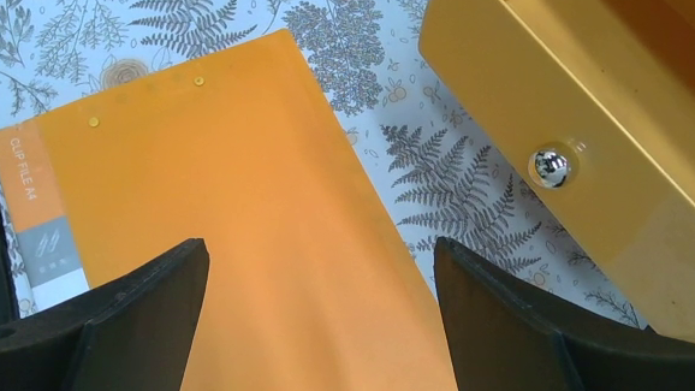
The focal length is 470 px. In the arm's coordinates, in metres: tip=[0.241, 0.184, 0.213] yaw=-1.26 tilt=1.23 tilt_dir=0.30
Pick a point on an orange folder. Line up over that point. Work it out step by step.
Orange folder: pixel (319, 351)
Going straight down, the gripper lands at: (309, 314)
Offset right in the image ≈ 0.007 m
Offset up in the image ≈ -0.024 m
Image right, in the arm's axes = (cos(yaw), sin(yaw)) = (cos(-1.26), sin(-1.26)) = (0.306, -0.952)
Image up, in the arm's axes = (-sin(yaw), cos(yaw)) = (0.952, 0.306)
Move = offset right × image right + offset up × image up = 0.007 × (0.306, -0.952) + (-0.024) × (0.952, 0.306) = (-0.021, -0.014) m
Target = tip + move = (0.241, 0.184) + (-0.021, -0.014) = (0.220, 0.170) m
Distance to move = √((-0.021)² + (-0.014)²) = 0.025 m
Lined up before the move (within 0.02 m)? 0.025 ≥ 0.02, so no
